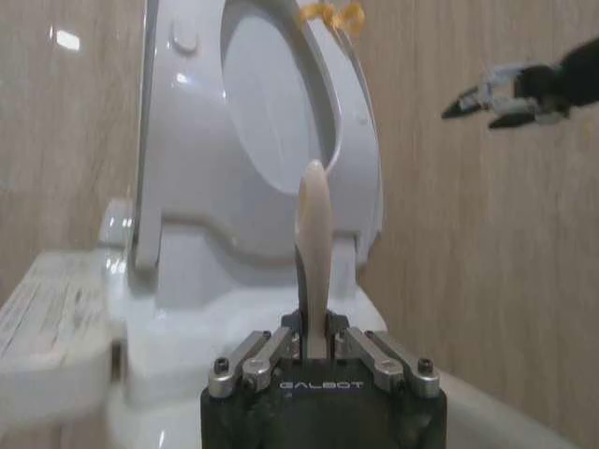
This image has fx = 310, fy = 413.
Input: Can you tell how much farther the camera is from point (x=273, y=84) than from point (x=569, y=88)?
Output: 8.5 in
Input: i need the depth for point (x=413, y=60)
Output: 33.0 in
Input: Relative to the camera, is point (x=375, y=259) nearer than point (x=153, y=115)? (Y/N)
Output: N
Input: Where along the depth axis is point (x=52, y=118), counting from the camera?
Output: 23.1 in
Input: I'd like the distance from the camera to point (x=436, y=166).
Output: 30.3 in
